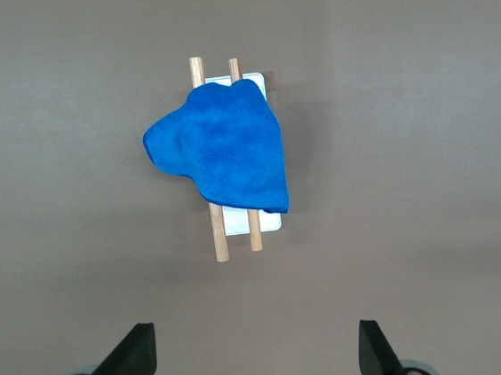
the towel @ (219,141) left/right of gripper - left
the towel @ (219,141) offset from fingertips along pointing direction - 23.4 cm
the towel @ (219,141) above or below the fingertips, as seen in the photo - above
